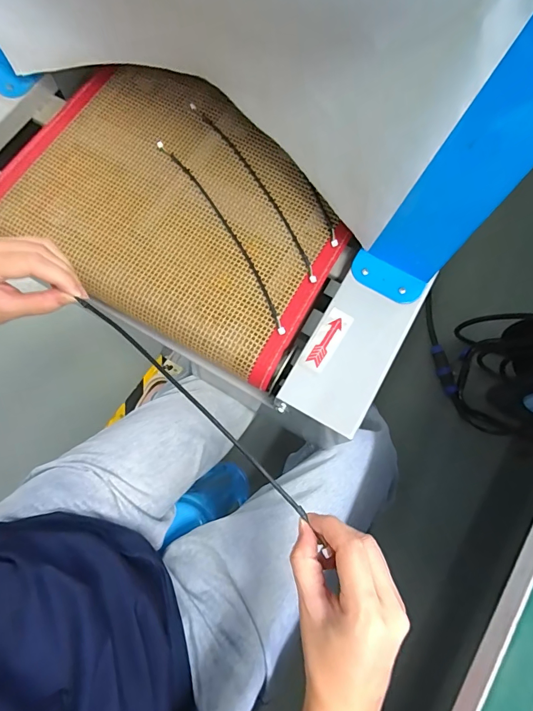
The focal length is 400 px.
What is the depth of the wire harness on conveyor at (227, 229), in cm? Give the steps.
Edge pixels: (160, 140), (284, 330)
Actual size ≈ 25.4 cm
Size in pixels = √((284 - 160)² + (330 - 140)²) = 227 px
Depth = focal length · actual size / size in pixels = 400 · 25.4 / 227 = 44.8 cm
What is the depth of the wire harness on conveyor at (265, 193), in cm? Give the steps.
Edge pixels: (193, 103), (316, 281)
Actual size ≈ 25.1 cm
Size in pixels = √((316 - 193)² + (281 - 103)²) = 216 px
Depth = focal length · actual size / size in pixels = 400 · 25.1 / 216 = 46.5 cm
